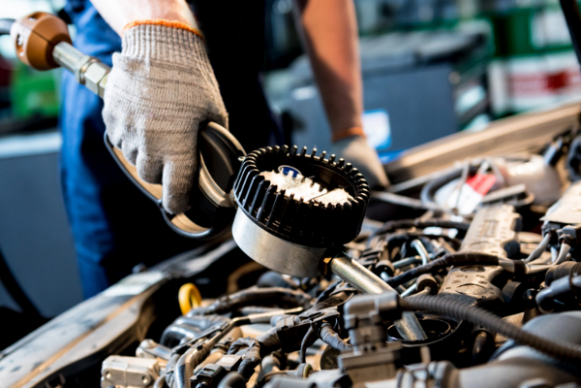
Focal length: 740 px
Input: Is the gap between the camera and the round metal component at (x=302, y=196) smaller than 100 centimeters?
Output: Yes.
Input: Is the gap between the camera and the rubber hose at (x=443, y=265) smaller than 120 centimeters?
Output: Yes.
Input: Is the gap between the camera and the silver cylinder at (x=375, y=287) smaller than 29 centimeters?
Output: No.
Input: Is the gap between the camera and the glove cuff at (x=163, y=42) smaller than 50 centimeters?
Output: No.
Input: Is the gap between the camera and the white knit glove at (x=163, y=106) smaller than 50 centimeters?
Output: No.
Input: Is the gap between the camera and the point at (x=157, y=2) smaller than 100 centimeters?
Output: Yes.
